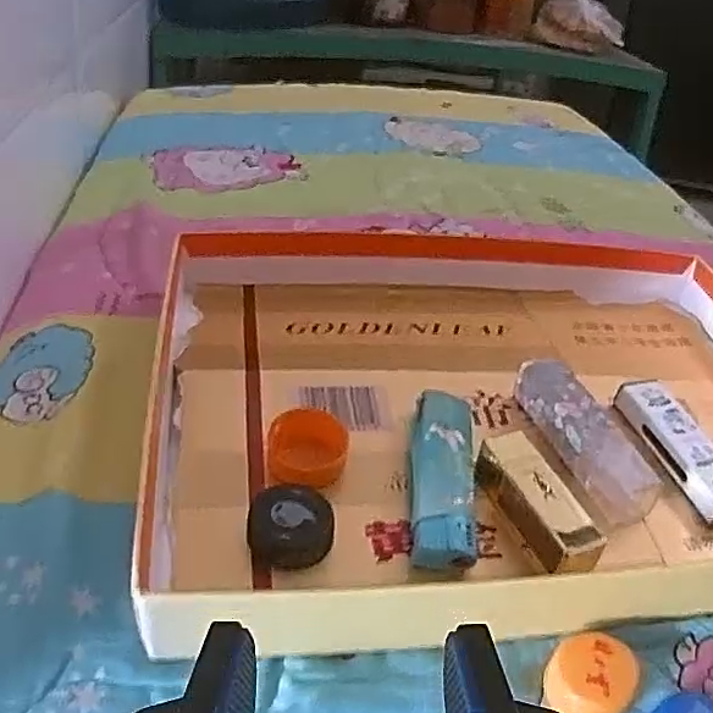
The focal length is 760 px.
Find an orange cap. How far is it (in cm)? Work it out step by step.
Pixel: (308, 447)
Opposite edges: (265, 440), (348, 453)
Size in the image = sqrt((348 - 265)^2 + (453 - 440)^2) = 84 px
Actual size ≈ 3.2 cm
Depth = focal length * actual size / size in the image = 760 * 3.2 / 84 = 29.0 cm
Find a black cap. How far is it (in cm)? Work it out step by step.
Pixel: (289, 526)
Opposite edges: (247, 528), (335, 528)
Size in the image = 335 - 247 = 88 px
Actual size ≈ 2.9 cm
Depth = focal length * actual size / size in the image = 760 * 2.9 / 88 = 25.0 cm
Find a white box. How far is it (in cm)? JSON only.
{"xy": [686, 451], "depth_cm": 29.7}
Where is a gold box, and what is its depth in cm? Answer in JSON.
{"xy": [540, 512], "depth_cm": 25.7}
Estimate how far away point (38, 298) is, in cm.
37.3
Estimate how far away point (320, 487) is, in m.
0.28
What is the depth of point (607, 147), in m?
0.69
